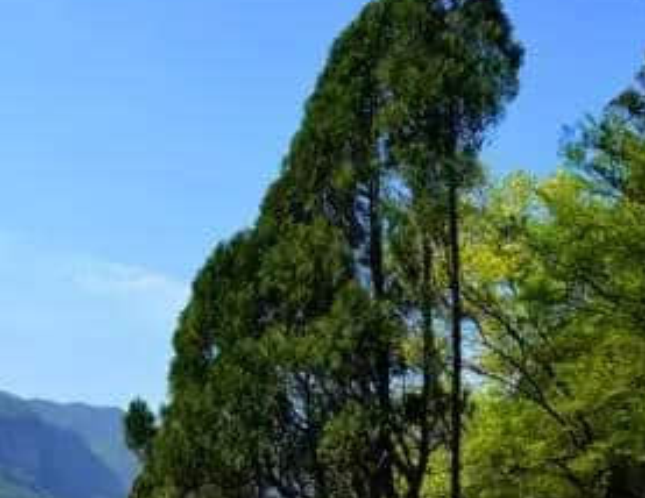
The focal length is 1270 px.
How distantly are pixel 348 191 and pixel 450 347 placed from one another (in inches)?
89.8

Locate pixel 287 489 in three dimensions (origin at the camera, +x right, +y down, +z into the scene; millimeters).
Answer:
(-374, 2609, 13703)

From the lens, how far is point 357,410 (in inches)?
518

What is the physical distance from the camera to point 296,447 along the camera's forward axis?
1364 cm

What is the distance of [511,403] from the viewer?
1662 centimetres

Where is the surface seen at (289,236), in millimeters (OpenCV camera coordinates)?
(-357, -136, 13859)

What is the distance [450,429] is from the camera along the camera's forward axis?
553 inches

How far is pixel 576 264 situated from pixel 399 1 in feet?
11.5

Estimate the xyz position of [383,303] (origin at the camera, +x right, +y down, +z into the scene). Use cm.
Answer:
(62, 57, 1333)

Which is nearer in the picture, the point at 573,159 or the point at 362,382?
the point at 362,382

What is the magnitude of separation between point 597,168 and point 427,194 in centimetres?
325

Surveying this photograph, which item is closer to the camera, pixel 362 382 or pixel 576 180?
pixel 362 382

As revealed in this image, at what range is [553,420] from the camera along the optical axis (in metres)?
15.6

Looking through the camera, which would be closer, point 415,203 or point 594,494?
point 415,203

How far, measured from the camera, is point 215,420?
13642 millimetres

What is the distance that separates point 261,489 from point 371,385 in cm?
168

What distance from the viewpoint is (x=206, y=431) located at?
540 inches

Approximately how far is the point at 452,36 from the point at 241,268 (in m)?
3.51

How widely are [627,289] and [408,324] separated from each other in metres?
2.41

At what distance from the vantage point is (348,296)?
13.2m

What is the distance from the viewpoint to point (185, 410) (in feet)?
45.9
